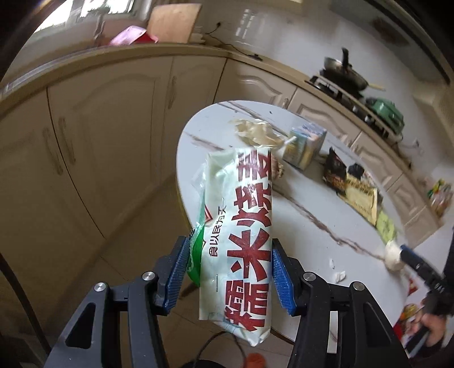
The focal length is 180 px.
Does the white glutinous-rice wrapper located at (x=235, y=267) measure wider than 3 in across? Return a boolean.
false
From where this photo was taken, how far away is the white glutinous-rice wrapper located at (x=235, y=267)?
10.2 cm
